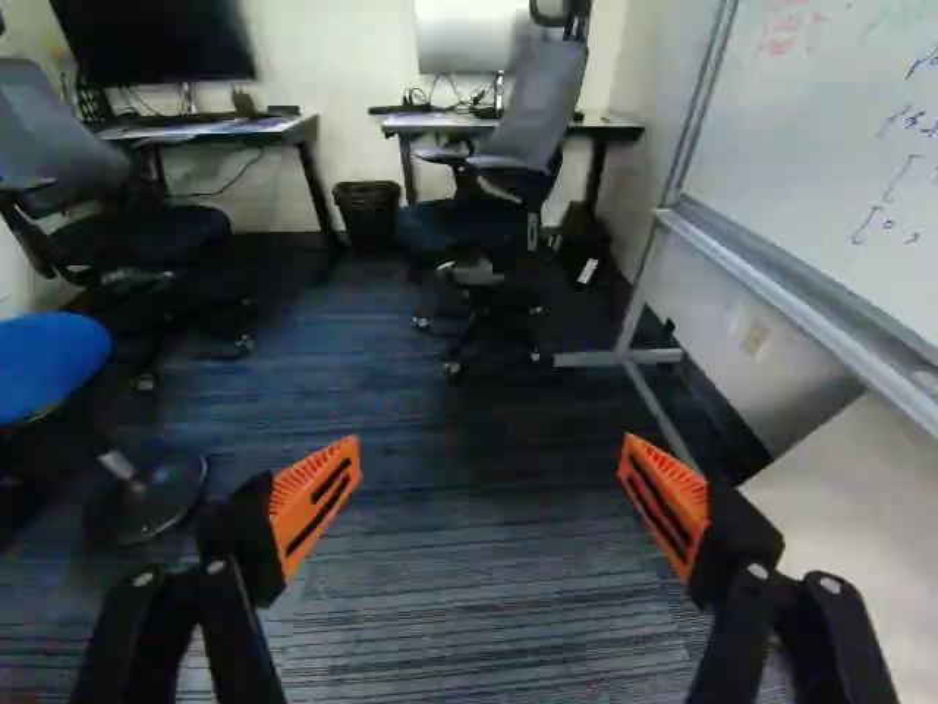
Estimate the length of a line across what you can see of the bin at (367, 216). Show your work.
Real size ≈ 42.6 cm
Edge pixels: (367, 181), (367, 255)
Size in the image = 255 − 181 = 74 px
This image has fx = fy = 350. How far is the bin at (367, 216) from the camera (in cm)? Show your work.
Distance = focal length × real size / size in the image = 350 × 42.6 / 74 = 201.5 cm
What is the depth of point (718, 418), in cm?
122.2
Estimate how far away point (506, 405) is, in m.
1.32
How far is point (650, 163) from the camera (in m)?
1.62
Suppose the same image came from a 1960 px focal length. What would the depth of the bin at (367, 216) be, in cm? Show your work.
Distance = focal length × real size / size in the image = 1960 × 42.6 / 74 = 1128.3 cm
